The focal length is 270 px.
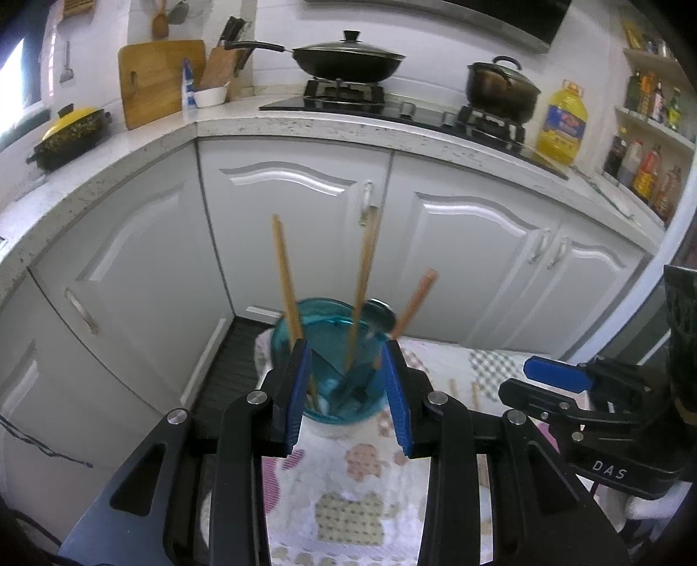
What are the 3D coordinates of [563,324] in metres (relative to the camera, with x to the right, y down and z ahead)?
(0.774, 0.140, 0.712)

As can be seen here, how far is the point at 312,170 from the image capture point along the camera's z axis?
529 millimetres

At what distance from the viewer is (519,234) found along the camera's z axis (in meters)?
0.537

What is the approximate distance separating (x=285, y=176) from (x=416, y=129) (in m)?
0.294

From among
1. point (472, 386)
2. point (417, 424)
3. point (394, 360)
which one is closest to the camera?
point (417, 424)

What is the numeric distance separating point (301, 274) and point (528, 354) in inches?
35.47

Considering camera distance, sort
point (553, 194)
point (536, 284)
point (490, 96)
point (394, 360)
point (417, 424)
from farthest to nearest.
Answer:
point (536, 284) > point (490, 96) > point (553, 194) > point (394, 360) > point (417, 424)

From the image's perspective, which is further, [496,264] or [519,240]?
[496,264]

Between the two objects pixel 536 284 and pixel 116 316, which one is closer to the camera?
pixel 116 316

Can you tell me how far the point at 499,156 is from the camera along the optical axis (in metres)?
0.420

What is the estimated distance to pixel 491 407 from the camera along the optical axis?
0.331 meters

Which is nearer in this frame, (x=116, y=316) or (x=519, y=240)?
(x=116, y=316)

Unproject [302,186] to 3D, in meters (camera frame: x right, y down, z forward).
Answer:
(-0.093, -0.215, 0.559)

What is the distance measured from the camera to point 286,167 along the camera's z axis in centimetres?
53.3

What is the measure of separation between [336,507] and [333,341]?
202mm

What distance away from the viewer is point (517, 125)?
0.549m

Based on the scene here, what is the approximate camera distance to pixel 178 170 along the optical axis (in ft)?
1.553

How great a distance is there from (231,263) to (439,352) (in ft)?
2.097

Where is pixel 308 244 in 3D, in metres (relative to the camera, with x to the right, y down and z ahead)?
(-0.092, -0.101, 0.670)

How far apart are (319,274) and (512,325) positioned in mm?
644

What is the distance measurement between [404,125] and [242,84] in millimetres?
740

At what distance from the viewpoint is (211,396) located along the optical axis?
76.1 centimetres

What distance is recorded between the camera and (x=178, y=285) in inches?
22.98
